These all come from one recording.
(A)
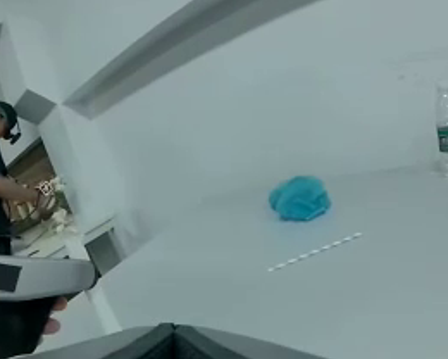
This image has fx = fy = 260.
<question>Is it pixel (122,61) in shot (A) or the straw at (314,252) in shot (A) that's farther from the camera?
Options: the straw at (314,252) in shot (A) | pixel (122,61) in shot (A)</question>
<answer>pixel (122,61) in shot (A)</answer>
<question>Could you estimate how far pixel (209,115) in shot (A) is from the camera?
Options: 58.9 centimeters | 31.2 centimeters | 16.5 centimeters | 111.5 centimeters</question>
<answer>111.5 centimeters</answer>
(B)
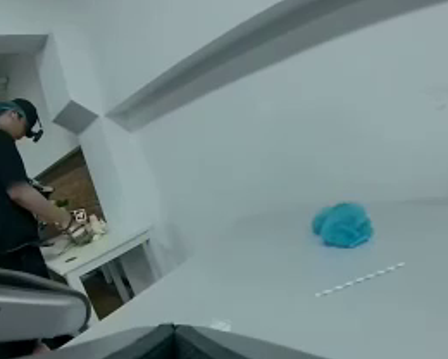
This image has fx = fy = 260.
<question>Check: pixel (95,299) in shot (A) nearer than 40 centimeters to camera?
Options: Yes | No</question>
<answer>Yes</answer>
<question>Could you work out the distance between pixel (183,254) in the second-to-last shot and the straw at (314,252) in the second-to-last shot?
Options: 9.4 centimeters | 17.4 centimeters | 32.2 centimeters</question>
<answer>32.2 centimeters</answer>
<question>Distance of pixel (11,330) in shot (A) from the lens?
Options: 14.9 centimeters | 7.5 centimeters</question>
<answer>14.9 centimeters</answer>
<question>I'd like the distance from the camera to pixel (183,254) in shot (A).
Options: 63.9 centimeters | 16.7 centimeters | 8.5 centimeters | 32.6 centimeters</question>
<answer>63.9 centimeters</answer>
